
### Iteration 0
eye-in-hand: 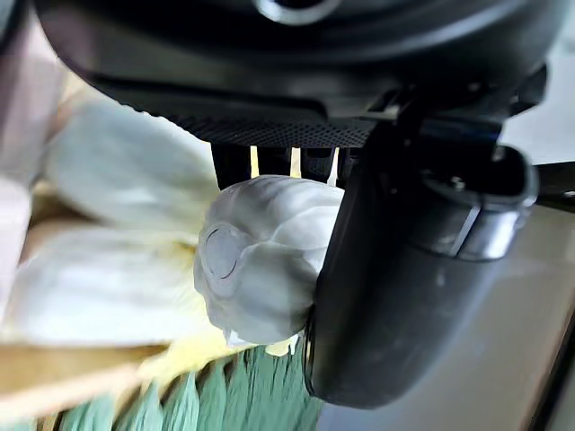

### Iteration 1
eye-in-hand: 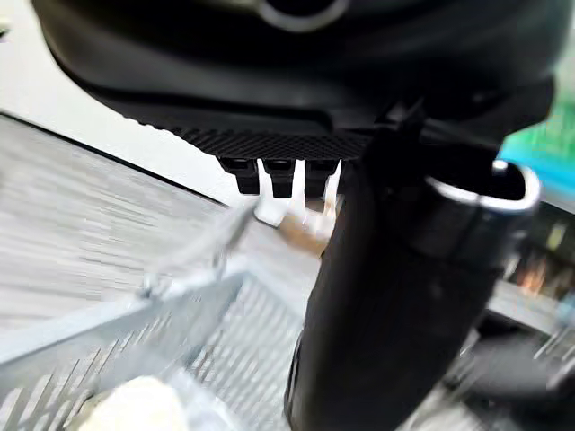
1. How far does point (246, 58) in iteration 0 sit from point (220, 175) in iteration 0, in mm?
About 88 mm
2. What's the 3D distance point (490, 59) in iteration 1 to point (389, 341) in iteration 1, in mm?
About 56 mm
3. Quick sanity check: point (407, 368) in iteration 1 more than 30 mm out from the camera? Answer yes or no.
Yes
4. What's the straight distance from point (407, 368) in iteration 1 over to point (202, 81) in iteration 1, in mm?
About 75 mm
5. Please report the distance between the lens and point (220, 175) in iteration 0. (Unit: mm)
About 127 mm
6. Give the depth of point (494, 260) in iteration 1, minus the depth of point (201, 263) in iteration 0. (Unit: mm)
-55 mm
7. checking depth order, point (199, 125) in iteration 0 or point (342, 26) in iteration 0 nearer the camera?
Point (342, 26) in iteration 0
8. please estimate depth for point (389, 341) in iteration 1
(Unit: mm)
About 60 mm
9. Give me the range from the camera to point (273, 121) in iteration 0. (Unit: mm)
About 63 mm
